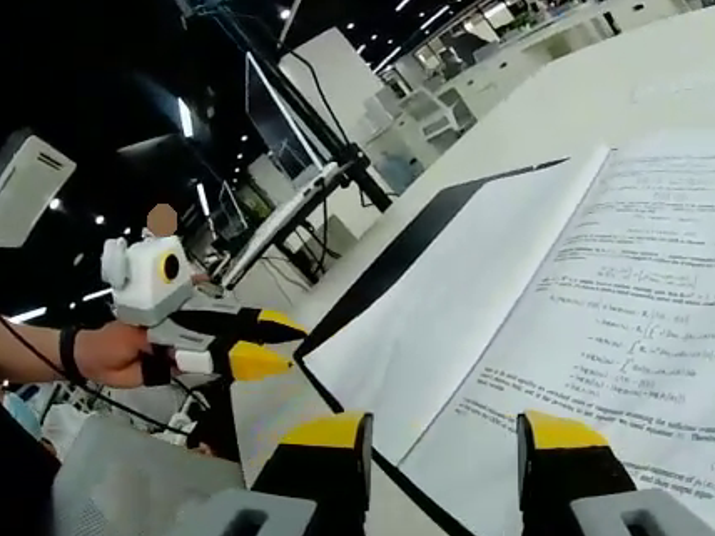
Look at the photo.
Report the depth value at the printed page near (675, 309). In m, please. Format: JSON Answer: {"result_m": 0.105}
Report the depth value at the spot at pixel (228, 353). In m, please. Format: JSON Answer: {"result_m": 0.270}
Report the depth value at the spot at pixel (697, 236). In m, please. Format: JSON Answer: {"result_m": 0.116}
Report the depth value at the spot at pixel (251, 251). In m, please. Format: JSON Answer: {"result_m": 0.542}
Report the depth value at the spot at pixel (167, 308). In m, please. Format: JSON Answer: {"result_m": 0.290}
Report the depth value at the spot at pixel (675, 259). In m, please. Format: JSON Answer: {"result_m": 0.120}
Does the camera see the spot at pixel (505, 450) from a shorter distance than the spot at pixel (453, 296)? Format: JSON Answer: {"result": true}
